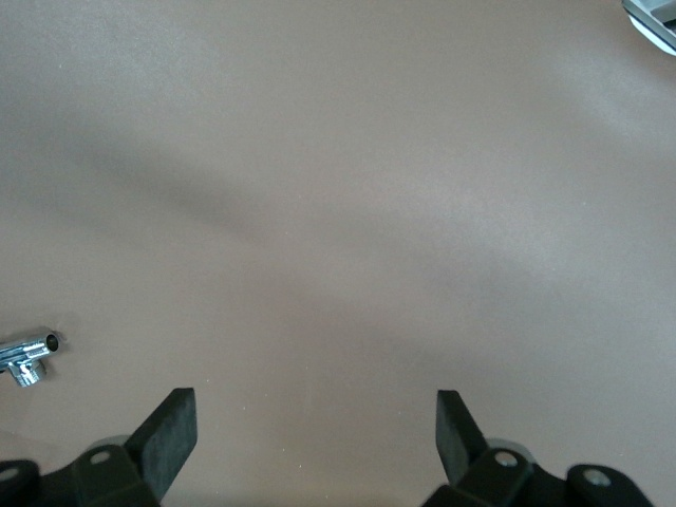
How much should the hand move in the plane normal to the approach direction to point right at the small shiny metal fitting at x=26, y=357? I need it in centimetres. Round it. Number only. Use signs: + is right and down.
[-24, 3]
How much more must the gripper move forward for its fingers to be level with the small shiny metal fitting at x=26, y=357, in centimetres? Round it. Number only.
15
